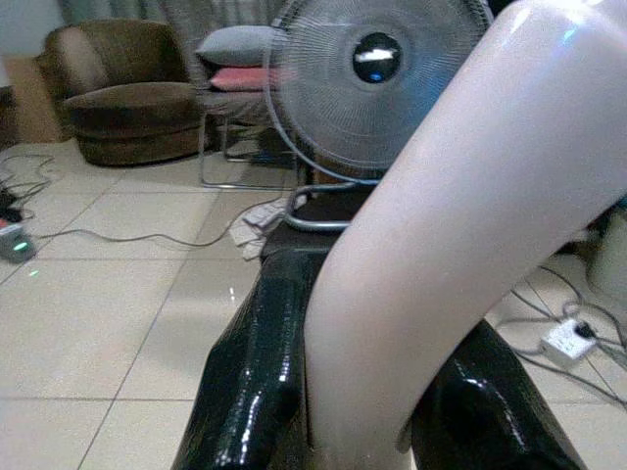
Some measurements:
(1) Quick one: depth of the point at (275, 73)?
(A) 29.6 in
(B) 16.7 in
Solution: A
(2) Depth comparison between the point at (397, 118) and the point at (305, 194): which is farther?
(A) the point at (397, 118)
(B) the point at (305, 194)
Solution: B
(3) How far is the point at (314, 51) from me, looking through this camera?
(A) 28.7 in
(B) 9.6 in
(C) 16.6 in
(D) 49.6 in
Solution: A
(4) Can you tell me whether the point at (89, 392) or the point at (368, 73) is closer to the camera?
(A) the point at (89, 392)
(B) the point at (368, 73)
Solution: B
